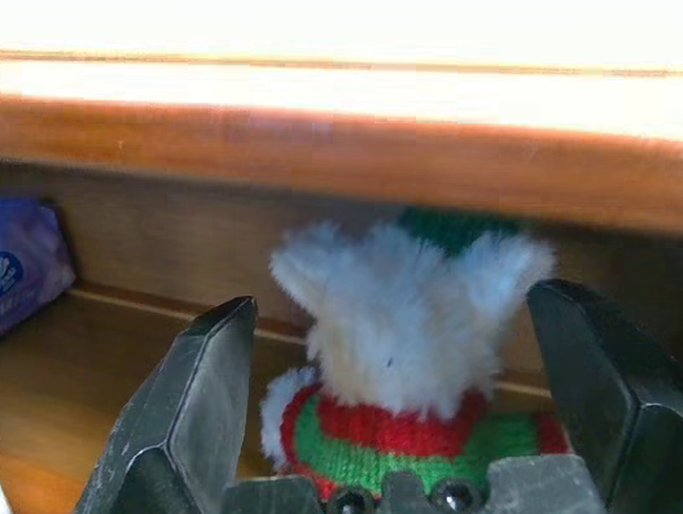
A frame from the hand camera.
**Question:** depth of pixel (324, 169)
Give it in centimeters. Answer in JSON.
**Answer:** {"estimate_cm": 7.7}

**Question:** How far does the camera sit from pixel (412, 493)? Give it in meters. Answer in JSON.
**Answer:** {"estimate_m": 0.062}

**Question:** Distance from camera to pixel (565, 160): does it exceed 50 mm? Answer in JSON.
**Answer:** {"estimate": true}

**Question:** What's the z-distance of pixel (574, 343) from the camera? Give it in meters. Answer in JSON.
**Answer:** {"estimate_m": 0.091}

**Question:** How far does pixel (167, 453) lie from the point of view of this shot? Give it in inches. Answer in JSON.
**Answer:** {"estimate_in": 2.6}

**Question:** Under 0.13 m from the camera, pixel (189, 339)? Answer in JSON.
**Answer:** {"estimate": true}

